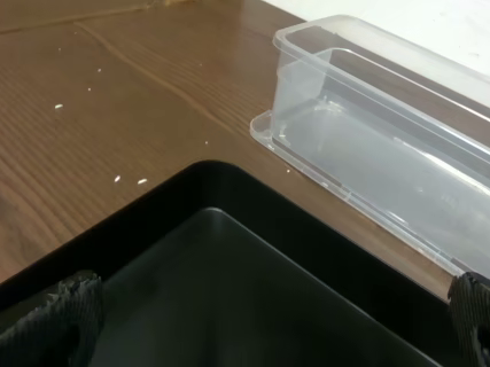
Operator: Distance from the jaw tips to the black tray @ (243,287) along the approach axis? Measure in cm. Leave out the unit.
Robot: 10.8
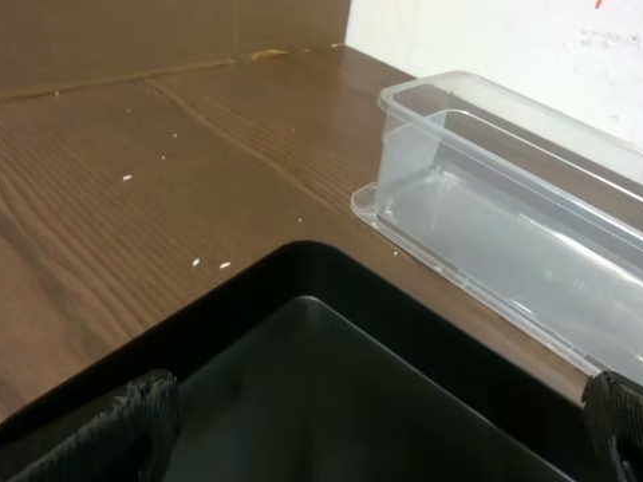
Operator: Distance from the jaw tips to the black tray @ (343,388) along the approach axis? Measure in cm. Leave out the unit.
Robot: 10.8
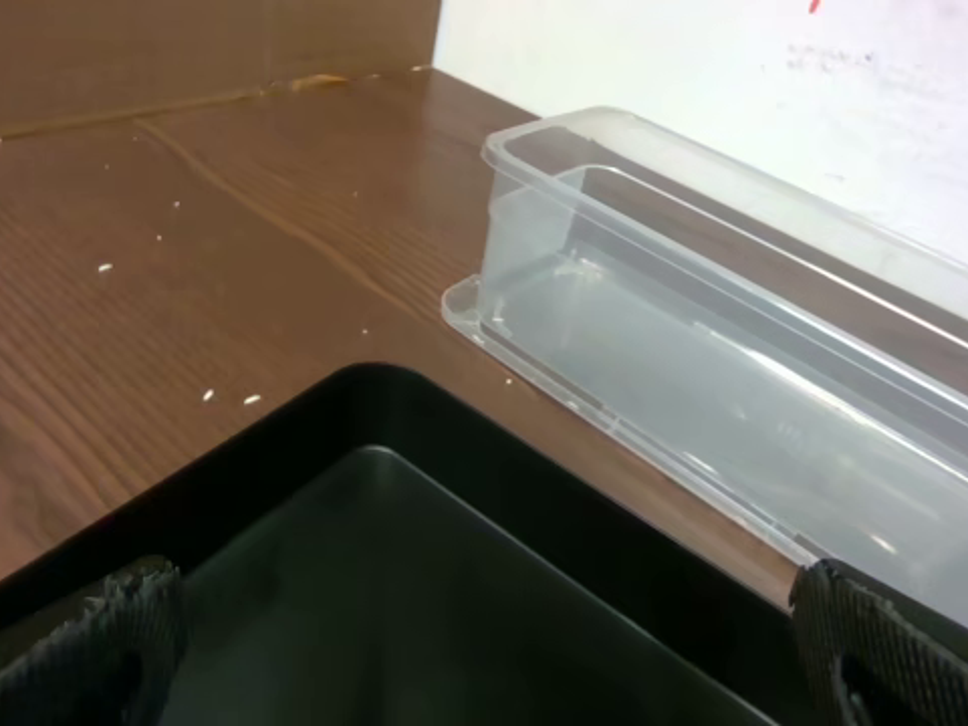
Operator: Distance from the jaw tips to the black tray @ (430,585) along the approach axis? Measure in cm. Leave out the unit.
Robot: 10.8
